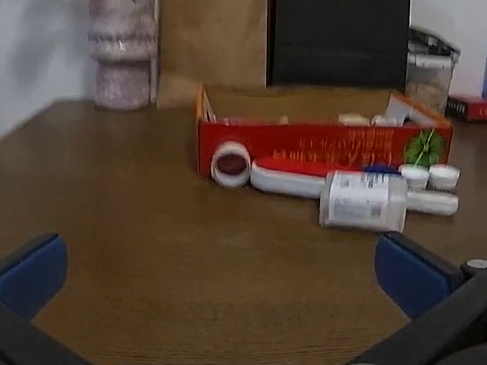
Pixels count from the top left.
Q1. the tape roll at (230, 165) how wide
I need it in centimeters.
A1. 4.7

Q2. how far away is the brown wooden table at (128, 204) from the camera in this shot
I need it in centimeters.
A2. 50.0

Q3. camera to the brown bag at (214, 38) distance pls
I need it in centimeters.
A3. 91.1

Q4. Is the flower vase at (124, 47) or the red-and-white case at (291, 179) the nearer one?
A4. red-and-white case

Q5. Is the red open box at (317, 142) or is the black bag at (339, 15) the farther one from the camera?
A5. black bag

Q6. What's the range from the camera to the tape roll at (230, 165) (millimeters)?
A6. 561

